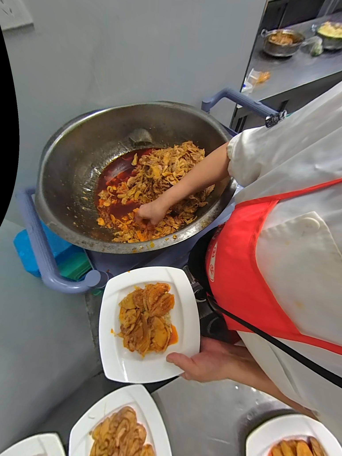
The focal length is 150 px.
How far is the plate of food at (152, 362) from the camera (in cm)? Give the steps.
Edges: (149, 267), (149, 383)
Actual size ≈ 24.3 cm
Apparent size = 383 − 267 = 116 px
Distance = focal length × actual size ÷ apparent size = 150 × 24.3 ÷ 116 = 31.4 cm
